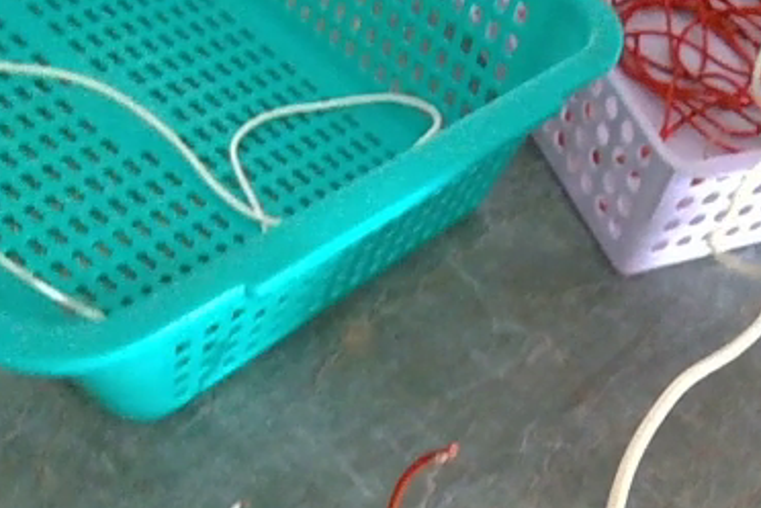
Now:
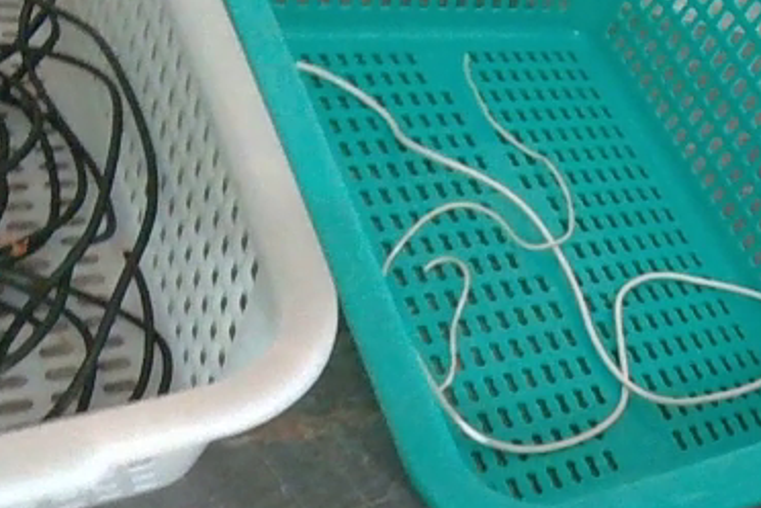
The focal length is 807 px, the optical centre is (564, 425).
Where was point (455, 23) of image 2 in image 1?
out of view
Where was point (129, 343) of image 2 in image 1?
out of view
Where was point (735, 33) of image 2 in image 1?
out of view
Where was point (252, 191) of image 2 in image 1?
out of view
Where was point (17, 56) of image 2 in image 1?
out of view
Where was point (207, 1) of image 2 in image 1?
out of view
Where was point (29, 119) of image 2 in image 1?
out of view
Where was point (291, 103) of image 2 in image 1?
out of view
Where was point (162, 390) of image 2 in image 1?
out of view
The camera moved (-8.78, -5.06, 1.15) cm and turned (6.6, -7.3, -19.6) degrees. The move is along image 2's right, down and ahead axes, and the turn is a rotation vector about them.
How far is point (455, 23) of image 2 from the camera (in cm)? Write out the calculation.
In image 1: out of view, so can't triangulate
Depth by eye: about 43.3 cm
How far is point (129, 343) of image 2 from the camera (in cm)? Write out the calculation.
In image 1: out of view, so can't triangulate
Depth by eye: about 28.3 cm
